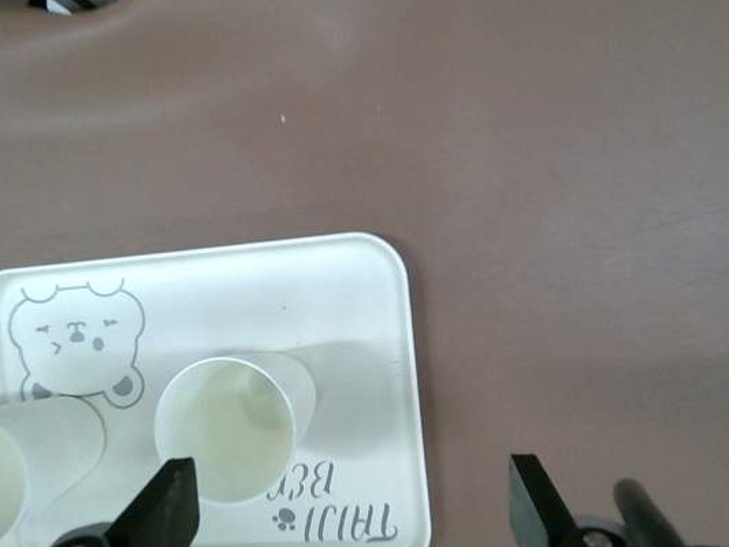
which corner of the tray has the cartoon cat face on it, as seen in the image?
it's a bear, upper left

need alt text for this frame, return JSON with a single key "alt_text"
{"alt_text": "Wrist camera view of white cups on a white tray with a cartoon bear drawing, on a brown surface, with black gripper fingers at the bottom edge"}

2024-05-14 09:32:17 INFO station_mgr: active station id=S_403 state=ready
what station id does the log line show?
The log shows station id S_403.

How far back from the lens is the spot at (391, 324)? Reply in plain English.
Approximately 13.5 inches.

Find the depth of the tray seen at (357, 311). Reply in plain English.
Estimated at 13.7 inches.

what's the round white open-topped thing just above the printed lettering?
a cup

